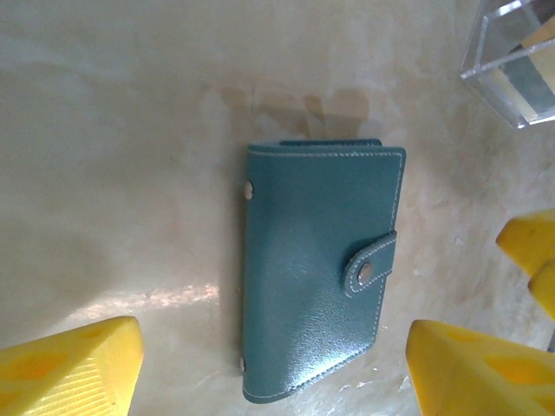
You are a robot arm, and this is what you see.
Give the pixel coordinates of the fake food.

Not found.

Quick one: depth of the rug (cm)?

Rug not found.

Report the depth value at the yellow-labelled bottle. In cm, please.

Yellow-labelled bottle not found.

